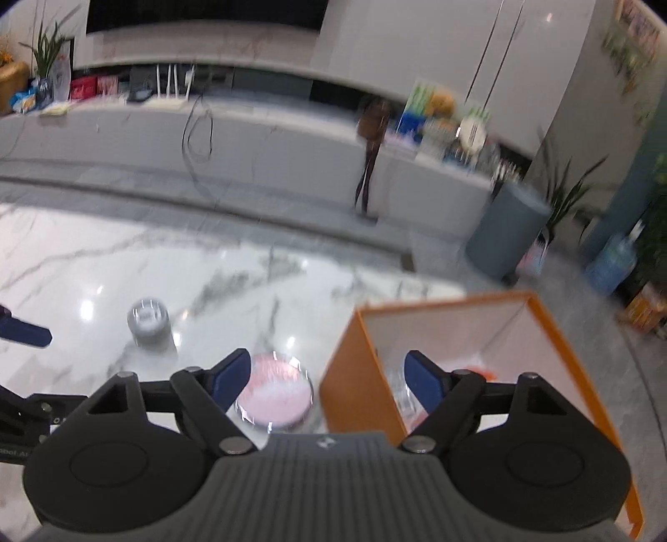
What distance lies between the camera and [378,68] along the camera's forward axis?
3.615 ft

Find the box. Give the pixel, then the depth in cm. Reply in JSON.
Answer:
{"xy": [480, 363], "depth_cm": 34.2}

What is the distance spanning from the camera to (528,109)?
1.110 m

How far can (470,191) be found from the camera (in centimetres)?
120.0

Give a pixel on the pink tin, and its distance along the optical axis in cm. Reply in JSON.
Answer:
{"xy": [275, 394], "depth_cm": 25.0}

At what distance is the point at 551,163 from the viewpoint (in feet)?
3.971

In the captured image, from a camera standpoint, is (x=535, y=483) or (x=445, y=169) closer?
(x=535, y=483)

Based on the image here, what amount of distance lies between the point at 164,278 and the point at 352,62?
1.239 m

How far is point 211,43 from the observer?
3.357 feet

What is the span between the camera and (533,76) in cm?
98.4

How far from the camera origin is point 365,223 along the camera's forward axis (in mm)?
1271

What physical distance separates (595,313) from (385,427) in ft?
6.211

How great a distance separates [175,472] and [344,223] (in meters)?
1.223

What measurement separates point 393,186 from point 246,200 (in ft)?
1.950

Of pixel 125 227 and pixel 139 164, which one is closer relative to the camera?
pixel 125 227

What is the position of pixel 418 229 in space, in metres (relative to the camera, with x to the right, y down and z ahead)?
(0.398, -0.230, 1.349)

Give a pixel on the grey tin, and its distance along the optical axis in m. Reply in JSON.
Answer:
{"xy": [149, 321], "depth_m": 0.244}

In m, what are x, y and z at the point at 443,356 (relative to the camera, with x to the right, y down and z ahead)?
(0.121, 0.080, 0.310)

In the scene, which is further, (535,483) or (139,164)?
(139,164)

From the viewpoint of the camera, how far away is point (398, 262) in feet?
3.732
